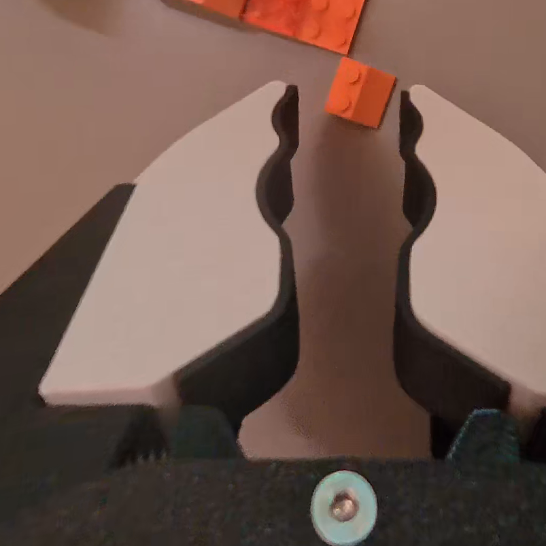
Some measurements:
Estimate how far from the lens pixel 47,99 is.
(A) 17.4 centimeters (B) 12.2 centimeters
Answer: A
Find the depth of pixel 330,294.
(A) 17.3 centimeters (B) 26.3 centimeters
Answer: A
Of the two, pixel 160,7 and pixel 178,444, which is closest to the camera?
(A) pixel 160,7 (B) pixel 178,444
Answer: B
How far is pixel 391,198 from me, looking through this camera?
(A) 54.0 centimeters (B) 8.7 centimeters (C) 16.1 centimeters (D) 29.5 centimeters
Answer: C
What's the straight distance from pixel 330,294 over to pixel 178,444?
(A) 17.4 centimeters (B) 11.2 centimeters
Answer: B
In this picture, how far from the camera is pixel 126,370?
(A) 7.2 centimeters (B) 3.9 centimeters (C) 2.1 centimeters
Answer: A
